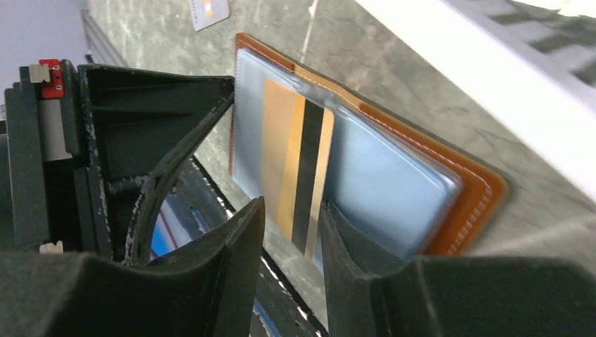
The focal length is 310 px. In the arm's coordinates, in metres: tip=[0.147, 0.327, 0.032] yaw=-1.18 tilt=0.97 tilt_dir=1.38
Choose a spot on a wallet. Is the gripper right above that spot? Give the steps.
Wallet: pixel (323, 147)
Going straight down, the gripper lands at: (305, 199)
Error right in the picture ≈ 0.013 m
Error up in the picture ≈ 0.031 m
Picture right, in the arm's axes = (cos(yaw), sin(yaw)) = (cos(-1.18), sin(-1.18)) = (0.381, -0.925)
Picture up, in the arm's axes = (-sin(yaw), cos(yaw)) = (0.925, 0.381)
Move = error right · picture right + error up · picture up = 0.013 · (0.381, -0.925) + 0.031 · (0.925, 0.381) = (0.034, 0.000) m
Target = tip + move = (0.147, 0.327) + (0.034, 0.000) = (0.181, 0.327) m
Distance to move = √(0.034² + 0.000²) = 0.034 m
Lined up (within 0.02 m)? 0.034 ≥ 0.02, so no
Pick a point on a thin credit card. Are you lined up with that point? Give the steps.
Thin credit card: pixel (296, 121)
Going straight down, the gripper lands at: (305, 199)
Error right in the picture ≈ -0.005 m
Error up in the picture ≈ 0.040 m
Picture right, in the arm's axes = (cos(yaw), sin(yaw)) = (cos(-1.18), sin(-1.18)) = (0.381, -0.925)
Picture up, in the arm's axes = (-sin(yaw), cos(yaw)) = (0.925, 0.381)
Move = error right · picture right + error up · picture up = -0.005 · (0.381, -0.925) + 0.040 · (0.925, 0.381) = (0.035, 0.020) m
Target = tip + move = (0.147, 0.327) + (0.035, 0.020) = (0.182, 0.347) m
Distance to move = √(0.035² + 0.020²) = 0.040 m
Lined up (within 0.02 m)? 0.040 ≥ 0.02, so no
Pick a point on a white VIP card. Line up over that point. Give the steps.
White VIP card: pixel (214, 14)
Going straight down, the gripper lands at: (305, 199)
Error right in the picture ≈ -0.102 m
Error up in the picture ≈ 0.091 m
Picture right, in the arm's axes = (cos(yaw), sin(yaw)) = (cos(-1.18), sin(-1.18)) = (0.381, -0.925)
Picture up, in the arm's axes = (-sin(yaw), cos(yaw)) = (0.925, 0.381)
Move = error right · picture right + error up · picture up = -0.102 · (0.381, -0.925) + 0.091 · (0.925, 0.381) = (0.045, 0.129) m
Target = tip + move = (0.147, 0.327) + (0.045, 0.129) = (0.192, 0.456) m
Distance to move = √(0.045² + 0.129²) = 0.137 m
Lined up to begin with (within 0.02 m)? 0.137 ≥ 0.02, so no
